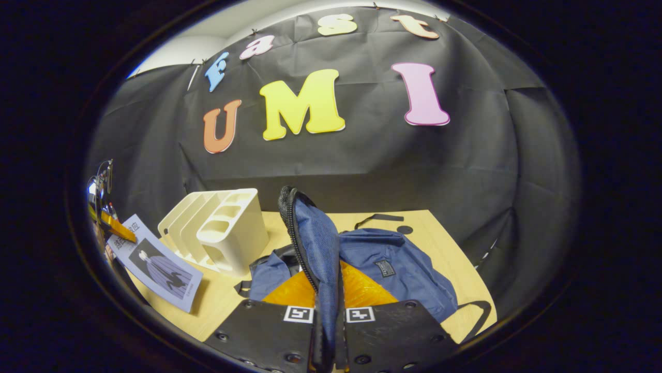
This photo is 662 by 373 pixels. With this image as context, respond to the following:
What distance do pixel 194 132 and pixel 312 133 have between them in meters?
0.830

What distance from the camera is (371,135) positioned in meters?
0.516

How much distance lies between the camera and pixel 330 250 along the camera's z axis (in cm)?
13.0

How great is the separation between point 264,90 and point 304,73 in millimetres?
196

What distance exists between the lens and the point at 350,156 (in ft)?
1.857

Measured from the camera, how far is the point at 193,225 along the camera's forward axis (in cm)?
34.3

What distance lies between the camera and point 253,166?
0.690 meters

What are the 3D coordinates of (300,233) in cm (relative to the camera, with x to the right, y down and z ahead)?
(-2.2, 2.7, 13.1)

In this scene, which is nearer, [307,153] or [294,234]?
[294,234]

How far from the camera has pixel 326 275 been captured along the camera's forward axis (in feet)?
0.345

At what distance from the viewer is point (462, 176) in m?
0.479

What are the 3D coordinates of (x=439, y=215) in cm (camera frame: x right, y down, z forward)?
(44.8, 5.8, 57.8)

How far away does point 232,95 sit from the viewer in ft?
1.966

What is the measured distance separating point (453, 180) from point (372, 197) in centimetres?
32.8

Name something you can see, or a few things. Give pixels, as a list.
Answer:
- bookshelf [223, 228]
- bag strap [484, 309]

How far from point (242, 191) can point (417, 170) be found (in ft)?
1.913

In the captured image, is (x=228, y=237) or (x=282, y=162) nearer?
(x=228, y=237)

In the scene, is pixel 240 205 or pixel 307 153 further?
pixel 307 153
